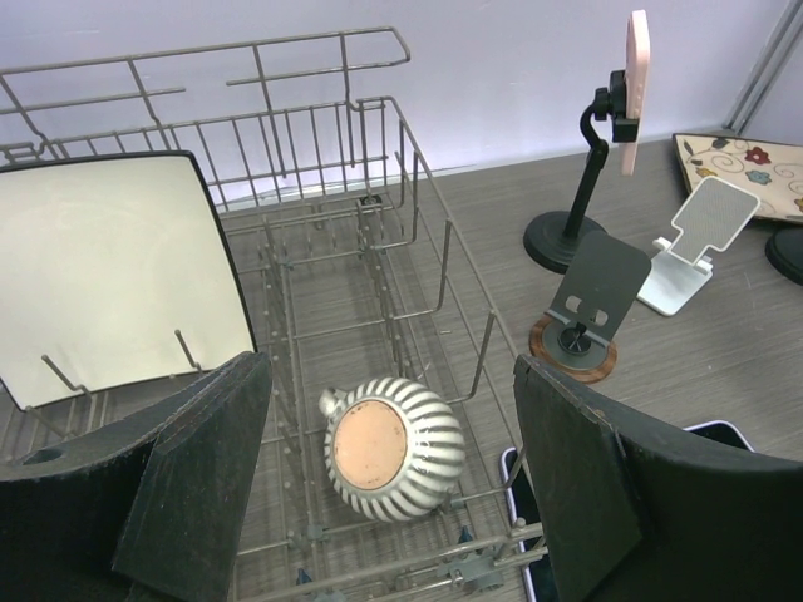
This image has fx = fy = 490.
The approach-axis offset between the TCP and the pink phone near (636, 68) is 34cm.
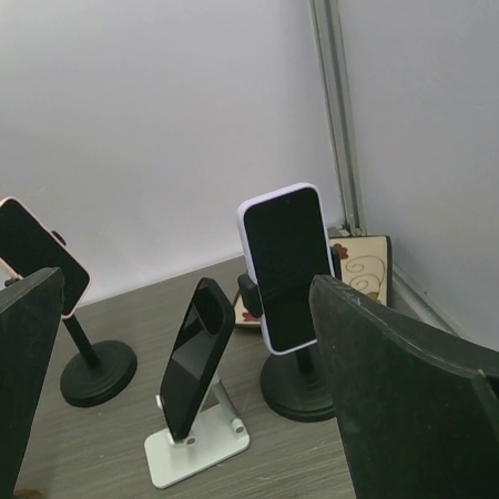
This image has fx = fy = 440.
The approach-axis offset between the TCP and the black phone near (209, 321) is 11cm.
